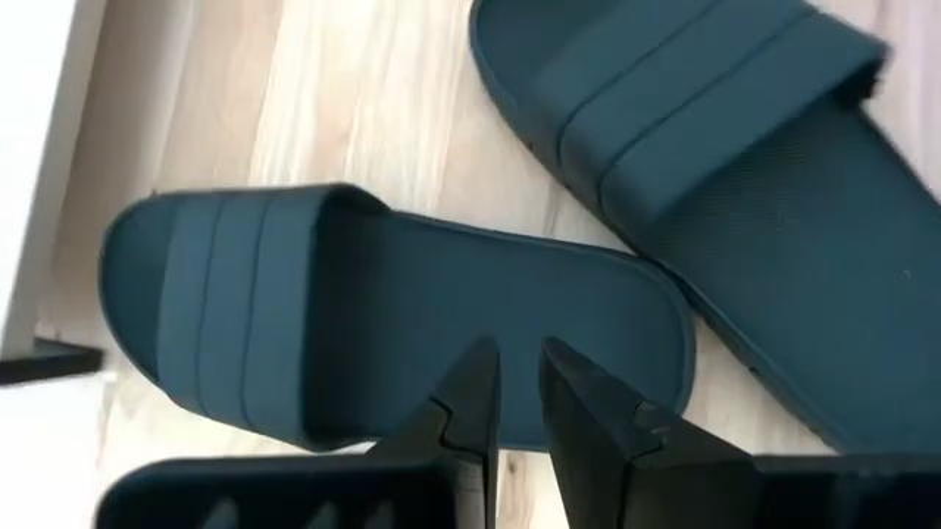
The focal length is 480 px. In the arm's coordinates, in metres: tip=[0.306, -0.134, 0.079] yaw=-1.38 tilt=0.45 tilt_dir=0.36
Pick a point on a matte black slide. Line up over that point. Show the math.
Matte black slide: pixel (821, 199)
Where the gripper would land: (518, 336)
Error right in the picture: about 0.116 m
Error up in the picture: about 0.051 m
Picture right, in the arm's axes = (cos(yaw), sin(yaw)) = (cos(-1.38), sin(-1.38)) = (0.190, -0.982)
Picture up, in the arm's axes = (-sin(yaw), cos(yaw)) = (0.982, 0.190)
Move = error right * picture right + error up * picture up = 0.116 * (0.190, -0.982) + 0.051 * (0.982, 0.190) = (0.072, -0.104) m
Goal = tip + move = (0.306, -0.134) + (0.072, -0.104) = (0.378, -0.238) m
Distance to move = sqrt(0.072^2 + (-0.104)^2) = 0.126 m
Lined up to begin with (within 0.02 m)? 0.126 >= 0.02, so no
